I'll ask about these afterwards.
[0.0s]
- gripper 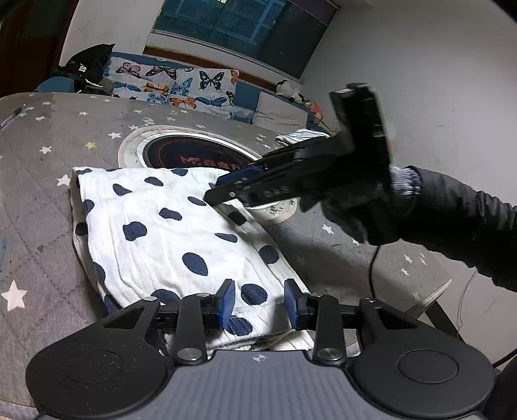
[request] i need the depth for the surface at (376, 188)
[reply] 205 millimetres
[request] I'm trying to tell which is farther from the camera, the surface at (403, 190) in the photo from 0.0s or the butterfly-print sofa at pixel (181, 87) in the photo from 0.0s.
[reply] the butterfly-print sofa at pixel (181, 87) in the photo from 0.0s
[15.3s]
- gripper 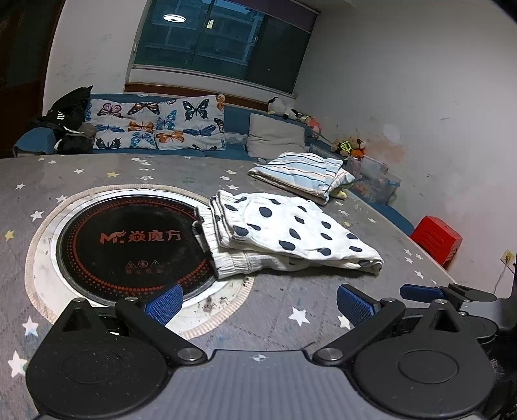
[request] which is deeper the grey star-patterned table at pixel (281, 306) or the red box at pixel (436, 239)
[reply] the red box
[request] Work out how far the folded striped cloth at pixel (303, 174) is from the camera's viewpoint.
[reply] 563 millimetres
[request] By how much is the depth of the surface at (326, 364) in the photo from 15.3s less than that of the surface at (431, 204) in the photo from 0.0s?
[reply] 161 millimetres
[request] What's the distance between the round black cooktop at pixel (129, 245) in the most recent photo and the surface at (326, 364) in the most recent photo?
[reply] 280 millimetres
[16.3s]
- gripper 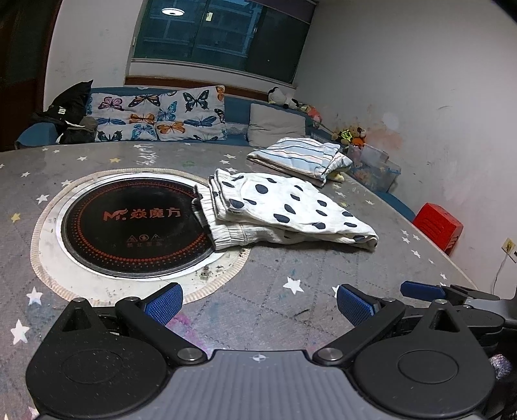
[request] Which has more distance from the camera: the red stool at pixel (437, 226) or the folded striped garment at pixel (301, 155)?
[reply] the red stool
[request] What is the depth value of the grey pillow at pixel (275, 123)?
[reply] 2073 millimetres
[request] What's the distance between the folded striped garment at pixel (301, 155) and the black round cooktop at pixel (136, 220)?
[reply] 426 millimetres
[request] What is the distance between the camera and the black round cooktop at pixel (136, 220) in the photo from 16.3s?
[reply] 289 millimetres
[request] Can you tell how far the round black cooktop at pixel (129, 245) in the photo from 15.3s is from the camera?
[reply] 268 millimetres
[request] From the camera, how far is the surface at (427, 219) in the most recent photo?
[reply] 1253 millimetres
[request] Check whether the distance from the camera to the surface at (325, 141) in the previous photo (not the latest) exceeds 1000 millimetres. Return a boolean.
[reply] true
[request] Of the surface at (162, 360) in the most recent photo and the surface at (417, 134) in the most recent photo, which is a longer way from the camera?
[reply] the surface at (417, 134) in the most recent photo
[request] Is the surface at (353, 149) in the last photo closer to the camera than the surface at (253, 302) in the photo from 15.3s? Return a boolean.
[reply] false
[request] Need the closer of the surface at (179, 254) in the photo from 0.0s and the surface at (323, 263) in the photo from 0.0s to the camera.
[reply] the surface at (179, 254) in the photo from 0.0s
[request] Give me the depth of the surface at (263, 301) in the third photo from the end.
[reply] 156 millimetres
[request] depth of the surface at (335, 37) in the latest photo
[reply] 2062 millimetres
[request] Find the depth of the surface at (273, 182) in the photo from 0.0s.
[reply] 202 millimetres
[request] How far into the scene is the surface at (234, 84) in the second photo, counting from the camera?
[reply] 2357 millimetres
